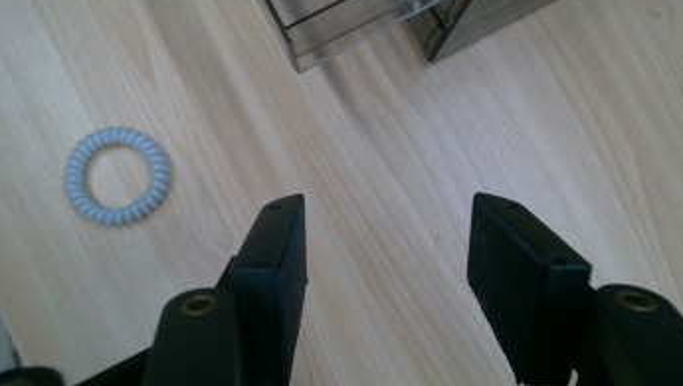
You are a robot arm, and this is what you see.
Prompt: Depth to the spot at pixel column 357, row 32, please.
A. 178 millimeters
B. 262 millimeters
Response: A. 178 millimeters

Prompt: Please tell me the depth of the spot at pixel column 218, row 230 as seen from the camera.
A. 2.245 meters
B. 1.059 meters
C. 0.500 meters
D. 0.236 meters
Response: D. 0.236 meters

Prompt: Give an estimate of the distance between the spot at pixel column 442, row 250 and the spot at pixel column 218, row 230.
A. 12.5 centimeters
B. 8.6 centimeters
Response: A. 12.5 centimeters

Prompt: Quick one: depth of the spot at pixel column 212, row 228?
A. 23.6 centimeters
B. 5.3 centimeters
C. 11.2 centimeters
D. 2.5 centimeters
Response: A. 23.6 centimeters

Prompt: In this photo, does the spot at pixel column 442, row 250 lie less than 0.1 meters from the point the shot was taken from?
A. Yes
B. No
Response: B. No

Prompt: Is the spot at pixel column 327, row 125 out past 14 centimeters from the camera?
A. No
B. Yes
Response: B. Yes

